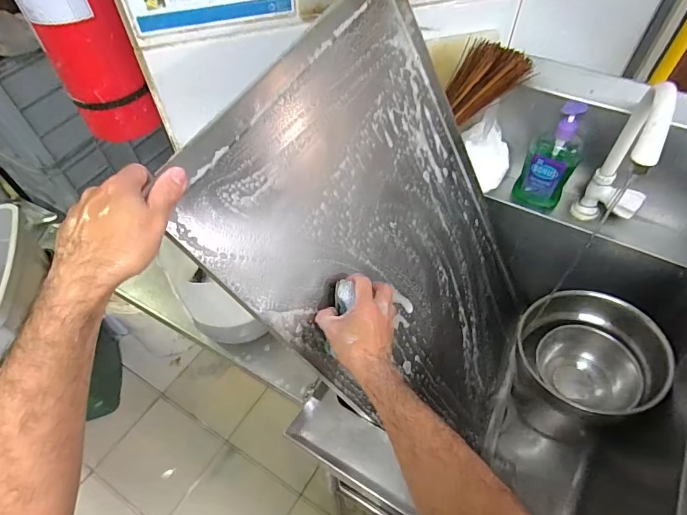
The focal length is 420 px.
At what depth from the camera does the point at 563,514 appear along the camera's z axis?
73.2cm

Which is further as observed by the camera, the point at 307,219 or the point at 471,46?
the point at 471,46

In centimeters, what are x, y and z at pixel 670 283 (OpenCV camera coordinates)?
(57.4, 4.8, 74.9)

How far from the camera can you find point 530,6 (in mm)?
853

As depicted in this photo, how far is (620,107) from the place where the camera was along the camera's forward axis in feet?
2.335

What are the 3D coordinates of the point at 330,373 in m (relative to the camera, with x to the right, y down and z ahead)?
(-0.016, 0.146, 0.519)

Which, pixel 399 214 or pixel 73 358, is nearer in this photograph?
pixel 73 358

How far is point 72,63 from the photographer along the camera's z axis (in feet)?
2.192

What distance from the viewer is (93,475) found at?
1.265m

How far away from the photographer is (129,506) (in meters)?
1.272

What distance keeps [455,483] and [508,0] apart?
73.8cm

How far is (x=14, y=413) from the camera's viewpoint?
9.80 inches

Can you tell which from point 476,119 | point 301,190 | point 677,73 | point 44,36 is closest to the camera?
point 301,190

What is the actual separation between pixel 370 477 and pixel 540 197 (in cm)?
58.3

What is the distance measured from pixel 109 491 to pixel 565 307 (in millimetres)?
1409

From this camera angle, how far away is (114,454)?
4.308 ft

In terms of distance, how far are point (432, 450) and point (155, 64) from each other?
24.56 inches

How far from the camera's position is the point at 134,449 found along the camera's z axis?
4.406 ft

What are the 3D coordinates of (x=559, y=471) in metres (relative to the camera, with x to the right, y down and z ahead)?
(0.404, 0.401, 0.765)

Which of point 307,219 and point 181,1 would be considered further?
point 181,1

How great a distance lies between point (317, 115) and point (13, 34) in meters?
1.029

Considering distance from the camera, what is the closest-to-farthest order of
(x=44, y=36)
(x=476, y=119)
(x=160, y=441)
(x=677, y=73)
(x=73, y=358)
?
(x=73, y=358) → (x=44, y=36) → (x=476, y=119) → (x=677, y=73) → (x=160, y=441)

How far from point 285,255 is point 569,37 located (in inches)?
30.65
